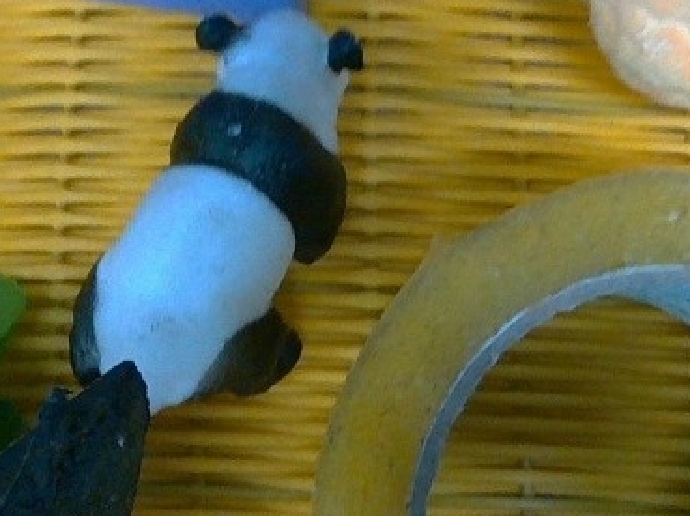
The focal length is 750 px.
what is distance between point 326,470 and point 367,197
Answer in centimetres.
7.3
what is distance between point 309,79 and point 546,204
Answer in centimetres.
4.8
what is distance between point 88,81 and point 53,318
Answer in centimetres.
5.4
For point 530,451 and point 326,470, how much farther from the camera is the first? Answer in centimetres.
4.9
